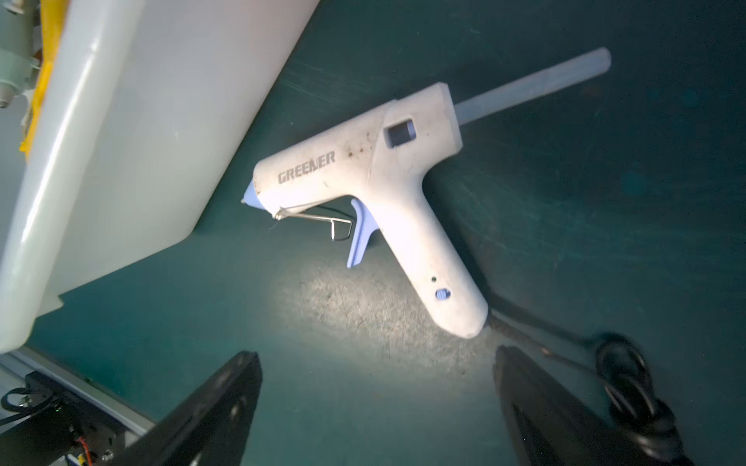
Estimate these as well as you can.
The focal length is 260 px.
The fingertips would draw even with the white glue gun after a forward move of 9.0 centimetres.
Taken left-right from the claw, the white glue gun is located 0.4 centimetres to the left.
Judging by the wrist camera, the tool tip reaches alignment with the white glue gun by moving up.
